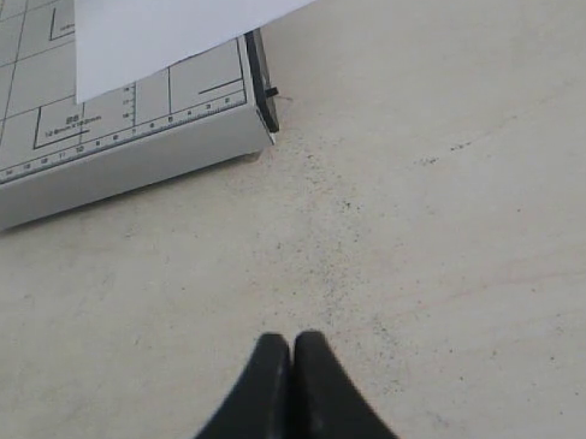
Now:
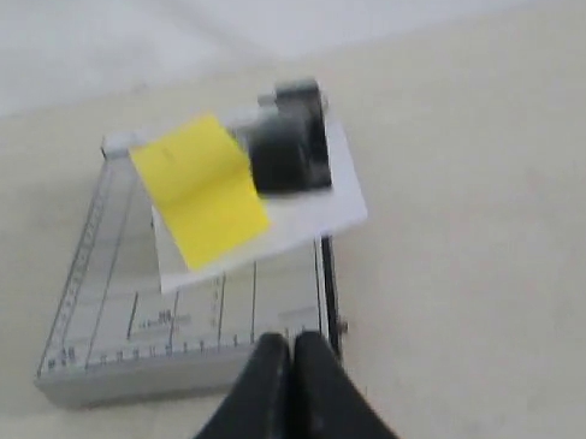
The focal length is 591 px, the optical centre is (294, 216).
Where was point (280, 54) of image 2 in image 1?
out of view
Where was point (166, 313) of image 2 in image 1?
[74, 117]
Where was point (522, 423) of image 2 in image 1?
[481, 162]
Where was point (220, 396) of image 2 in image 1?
[153, 200]
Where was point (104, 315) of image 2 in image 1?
[6, 133]
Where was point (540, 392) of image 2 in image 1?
[499, 128]
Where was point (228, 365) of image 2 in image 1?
[149, 158]
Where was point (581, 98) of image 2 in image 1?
out of view
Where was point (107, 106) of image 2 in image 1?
out of view
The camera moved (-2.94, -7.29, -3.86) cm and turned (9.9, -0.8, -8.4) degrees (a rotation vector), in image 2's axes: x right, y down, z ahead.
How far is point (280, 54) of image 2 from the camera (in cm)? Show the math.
Same point in image 1: out of view, so can't triangulate
Depth ≈ 60.5 cm
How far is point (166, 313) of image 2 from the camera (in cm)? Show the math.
Same point in image 1: (74, 117)
Lens distortion: small
Without the rotation = (74, 117) rotated by (-9.9, 0.8, 8.4) degrees = (96, 190)
Disparity in y = 190 − 313 = -123 px
Pixels from centre = 190 − 216 = -26 px
Depth = (focal length × move down − pixels from centre × move ahead) / disparity = (591 × (-7.29) − (-26) × (-3.86)) / (-123) = (-4308.39 − 100.36) / (-123) = -4408.75 / (-123) = 35.8 cm
